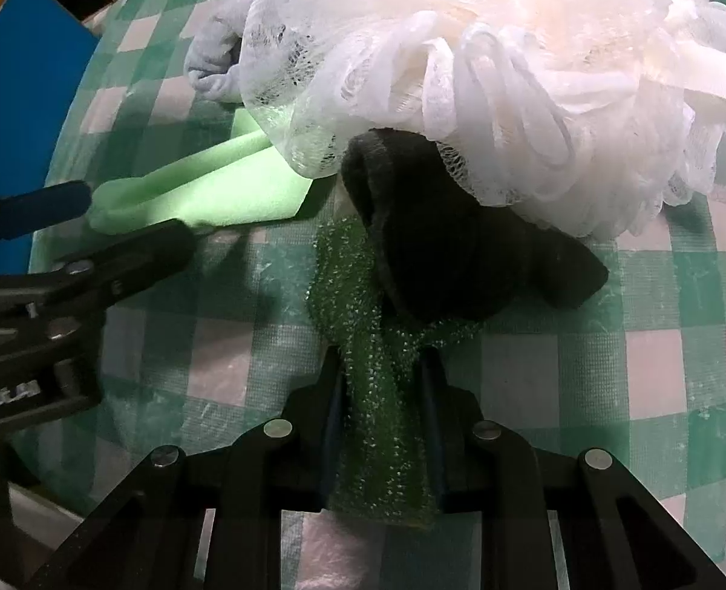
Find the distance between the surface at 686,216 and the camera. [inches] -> 4.7 inches
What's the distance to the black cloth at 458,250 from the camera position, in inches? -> 3.5 inches
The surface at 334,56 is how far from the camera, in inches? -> 2.6 inches
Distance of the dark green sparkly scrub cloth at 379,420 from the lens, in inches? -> 4.0 inches
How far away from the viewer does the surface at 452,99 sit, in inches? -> 2.4 inches
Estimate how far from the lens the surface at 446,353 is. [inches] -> 5.2 inches
